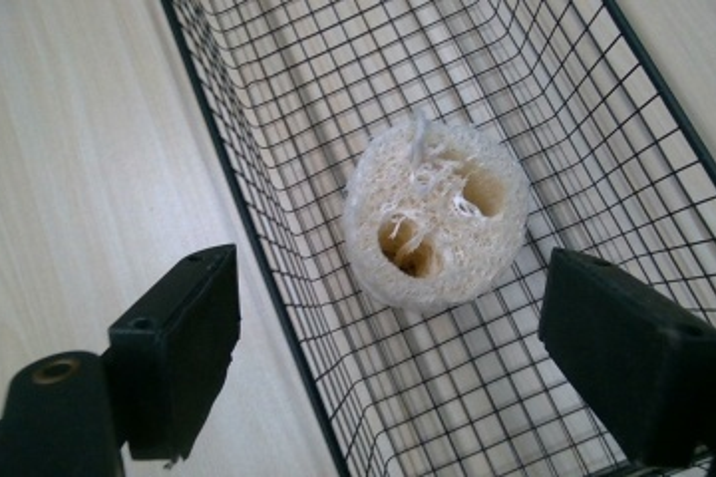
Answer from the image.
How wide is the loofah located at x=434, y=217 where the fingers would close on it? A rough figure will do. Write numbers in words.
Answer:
six centimetres
